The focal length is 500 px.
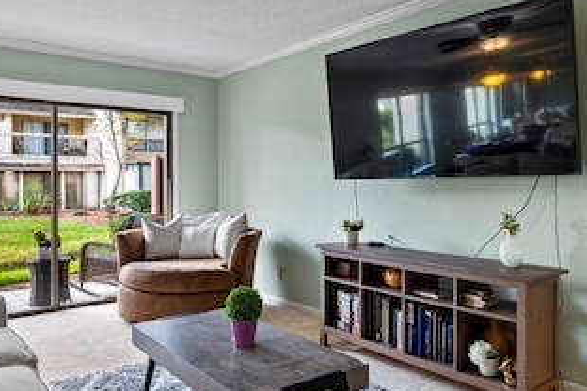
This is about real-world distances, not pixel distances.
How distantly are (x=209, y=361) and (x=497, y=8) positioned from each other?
2.50 metres

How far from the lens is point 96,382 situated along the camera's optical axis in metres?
2.82

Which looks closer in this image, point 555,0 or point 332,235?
point 555,0

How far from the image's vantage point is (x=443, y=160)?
3.18m

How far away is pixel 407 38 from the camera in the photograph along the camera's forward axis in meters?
3.28

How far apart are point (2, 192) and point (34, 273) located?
78 centimetres

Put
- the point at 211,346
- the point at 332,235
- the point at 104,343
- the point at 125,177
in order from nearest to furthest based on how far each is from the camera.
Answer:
the point at 211,346 → the point at 104,343 → the point at 332,235 → the point at 125,177

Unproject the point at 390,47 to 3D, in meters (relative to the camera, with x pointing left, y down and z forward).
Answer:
(-0.64, -1.00, 3.40)

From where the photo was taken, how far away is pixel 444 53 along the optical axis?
3089 mm

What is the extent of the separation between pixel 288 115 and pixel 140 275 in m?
1.94

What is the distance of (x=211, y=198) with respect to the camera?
5584 mm

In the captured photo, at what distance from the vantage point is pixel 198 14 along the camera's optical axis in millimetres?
3630

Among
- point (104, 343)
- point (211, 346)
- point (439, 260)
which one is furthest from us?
point (104, 343)

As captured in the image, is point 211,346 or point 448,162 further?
point 448,162

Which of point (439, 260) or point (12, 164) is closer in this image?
point (439, 260)

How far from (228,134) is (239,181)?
558mm

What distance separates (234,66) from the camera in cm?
525

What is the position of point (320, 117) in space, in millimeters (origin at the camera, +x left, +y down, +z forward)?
(-223, -679, 4348)

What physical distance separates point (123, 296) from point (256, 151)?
74.4 inches

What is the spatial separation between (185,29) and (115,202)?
1.95 m

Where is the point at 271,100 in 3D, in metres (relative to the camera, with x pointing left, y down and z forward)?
(0.22, -0.93, 4.87)

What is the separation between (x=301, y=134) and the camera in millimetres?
4531

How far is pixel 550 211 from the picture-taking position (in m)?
2.93
